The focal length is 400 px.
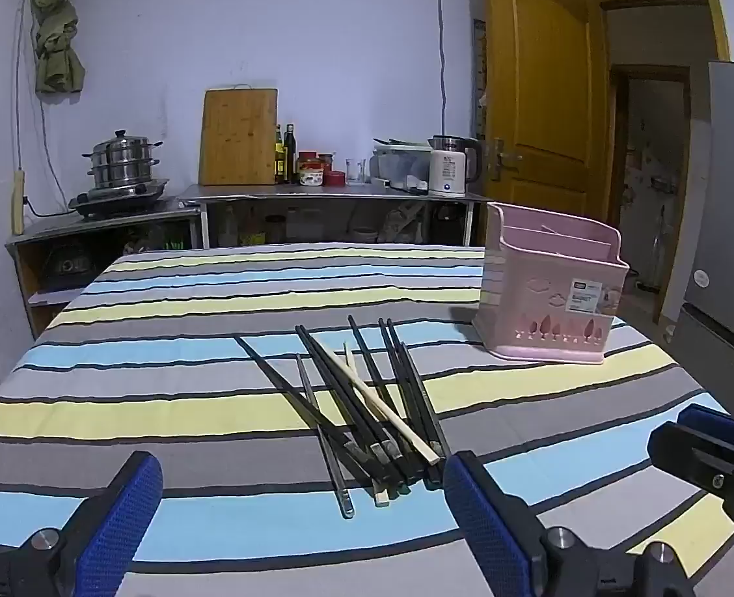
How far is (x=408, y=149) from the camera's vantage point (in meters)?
1.595

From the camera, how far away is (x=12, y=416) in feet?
0.720

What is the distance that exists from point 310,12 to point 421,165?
888 millimetres

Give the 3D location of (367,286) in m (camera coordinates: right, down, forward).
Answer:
(0.001, -0.016, 0.534)

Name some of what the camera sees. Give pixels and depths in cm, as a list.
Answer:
- striped tablecloth [178, 385]: 29.9 cm
- pink utensil basket [550, 287]: 36.0 cm
- steamer pot [123, 160]: 119.4 cm
- wooden door [537, 79]: 152.2 cm

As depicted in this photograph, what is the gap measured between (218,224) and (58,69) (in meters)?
1.047

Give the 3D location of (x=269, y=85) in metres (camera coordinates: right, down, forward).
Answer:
(-0.391, -0.955, 1.558)

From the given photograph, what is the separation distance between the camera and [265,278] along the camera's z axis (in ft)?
1.783

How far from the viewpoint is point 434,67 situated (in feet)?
5.685

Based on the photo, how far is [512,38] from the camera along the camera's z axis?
4.653 ft

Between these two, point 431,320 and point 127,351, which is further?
point 431,320

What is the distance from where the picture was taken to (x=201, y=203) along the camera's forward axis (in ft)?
4.060

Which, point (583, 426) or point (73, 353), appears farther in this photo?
point (73, 353)

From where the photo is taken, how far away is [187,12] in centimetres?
131.2

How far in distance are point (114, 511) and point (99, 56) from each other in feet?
6.457

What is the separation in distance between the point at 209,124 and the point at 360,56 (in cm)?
75.7

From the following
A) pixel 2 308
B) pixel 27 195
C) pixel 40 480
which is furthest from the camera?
pixel 27 195

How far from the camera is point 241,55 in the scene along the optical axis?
1472mm
